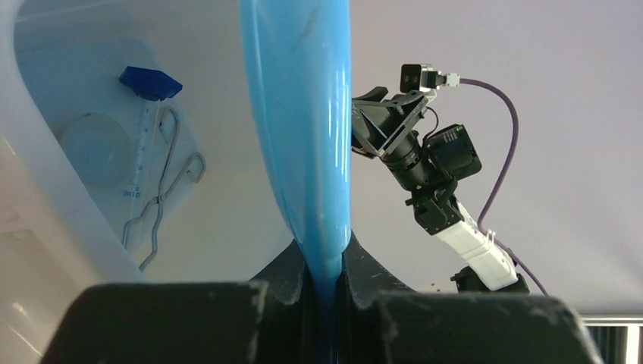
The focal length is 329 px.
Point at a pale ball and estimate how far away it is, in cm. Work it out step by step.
Location: (95, 148)
Opposite edges: (80, 118), (120, 182)
Size in the image = sqrt((120 - 80)^2 + (182 - 118)^2) = 75 px
Real size: about 6.5 cm
Distance = focal length * real size / size in the image = 329 * 6.5 / 75 = 28.5 cm
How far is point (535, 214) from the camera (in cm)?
87.5
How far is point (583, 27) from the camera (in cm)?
74.5
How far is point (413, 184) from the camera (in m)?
0.475
